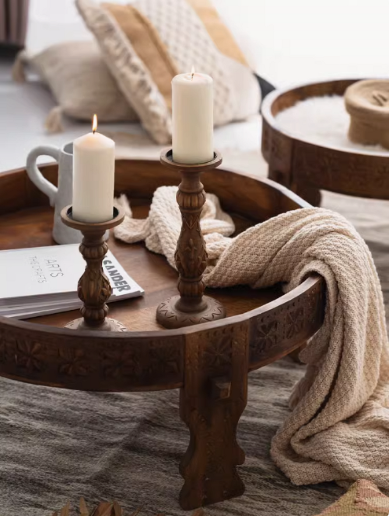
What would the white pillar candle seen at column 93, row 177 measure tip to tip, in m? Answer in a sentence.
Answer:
Taking its longest dimension, the white pillar candle seen at column 93, row 177 measures about 0.166 m.
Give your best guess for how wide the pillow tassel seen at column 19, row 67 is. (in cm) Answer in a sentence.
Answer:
The real width of the pillow tassel seen at column 19, row 67 is roughly 3.5 cm.
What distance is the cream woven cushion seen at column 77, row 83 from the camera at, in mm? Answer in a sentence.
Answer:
The range from the camera to the cream woven cushion seen at column 77, row 83 is 3542 mm.
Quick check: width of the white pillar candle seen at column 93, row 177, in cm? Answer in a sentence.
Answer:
The white pillar candle seen at column 93, row 177 has a width of 6.3 cm.
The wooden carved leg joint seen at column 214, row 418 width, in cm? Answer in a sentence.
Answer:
For the wooden carved leg joint seen at column 214, row 418, the width is 9.6 cm.
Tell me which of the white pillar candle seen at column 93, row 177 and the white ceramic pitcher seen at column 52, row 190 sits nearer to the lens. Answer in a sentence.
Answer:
From the camera's viewpoint, the closer of the white pillar candle seen at column 93, row 177 and the white ceramic pitcher seen at column 52, row 190 is the white pillar candle.
